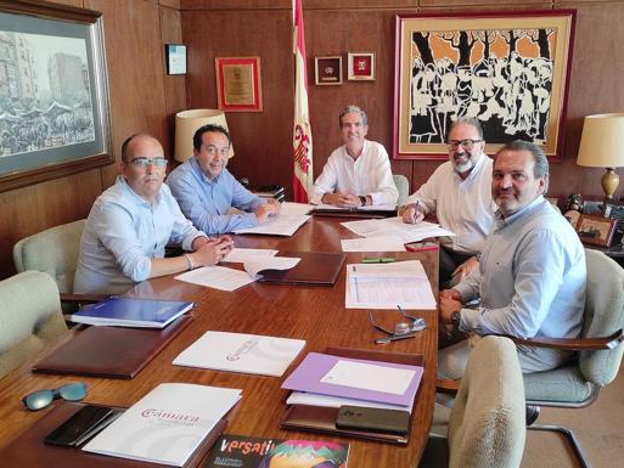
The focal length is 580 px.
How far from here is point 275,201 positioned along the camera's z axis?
118 inches

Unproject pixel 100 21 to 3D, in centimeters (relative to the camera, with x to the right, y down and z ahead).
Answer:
(-120, -121, 326)

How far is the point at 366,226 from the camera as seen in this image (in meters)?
2.64

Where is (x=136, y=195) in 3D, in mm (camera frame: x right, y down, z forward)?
(-672, -149, 2200)

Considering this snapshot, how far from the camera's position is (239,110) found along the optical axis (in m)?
4.38

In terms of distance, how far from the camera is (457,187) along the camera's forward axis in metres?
2.88

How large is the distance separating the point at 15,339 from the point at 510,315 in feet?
4.78

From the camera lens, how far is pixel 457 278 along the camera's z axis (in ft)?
8.39

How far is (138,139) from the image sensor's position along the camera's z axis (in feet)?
7.11

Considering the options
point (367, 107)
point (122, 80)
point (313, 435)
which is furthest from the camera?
point (367, 107)

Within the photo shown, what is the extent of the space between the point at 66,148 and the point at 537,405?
2510 millimetres

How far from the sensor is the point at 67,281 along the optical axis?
7.75 feet

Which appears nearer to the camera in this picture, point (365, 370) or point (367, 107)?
point (365, 370)

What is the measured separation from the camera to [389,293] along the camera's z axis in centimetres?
178

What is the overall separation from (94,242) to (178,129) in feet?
6.76

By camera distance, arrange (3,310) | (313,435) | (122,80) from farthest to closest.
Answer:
(122,80) > (3,310) > (313,435)

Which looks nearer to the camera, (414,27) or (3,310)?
(3,310)

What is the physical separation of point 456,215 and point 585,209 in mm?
1528

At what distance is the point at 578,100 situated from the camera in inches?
154

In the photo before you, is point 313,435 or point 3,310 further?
point 3,310

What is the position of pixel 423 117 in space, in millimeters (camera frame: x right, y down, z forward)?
(795, -830, 4120)

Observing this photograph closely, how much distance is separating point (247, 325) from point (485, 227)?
164cm

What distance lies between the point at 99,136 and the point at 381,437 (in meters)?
2.77
